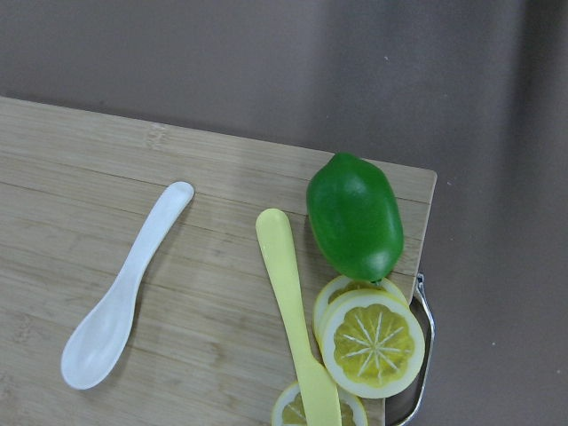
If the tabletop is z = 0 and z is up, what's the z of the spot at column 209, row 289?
1.5 cm
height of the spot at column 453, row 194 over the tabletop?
0.0 cm
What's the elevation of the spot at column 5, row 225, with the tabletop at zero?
1.6 cm
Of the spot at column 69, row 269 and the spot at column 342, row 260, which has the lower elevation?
the spot at column 69, row 269
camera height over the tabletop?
27.4 cm
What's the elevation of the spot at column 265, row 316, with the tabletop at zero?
1.6 cm
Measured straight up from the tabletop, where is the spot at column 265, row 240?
2.4 cm
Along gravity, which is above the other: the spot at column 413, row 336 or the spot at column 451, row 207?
the spot at column 413, row 336
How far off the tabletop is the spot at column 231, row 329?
1.5 cm
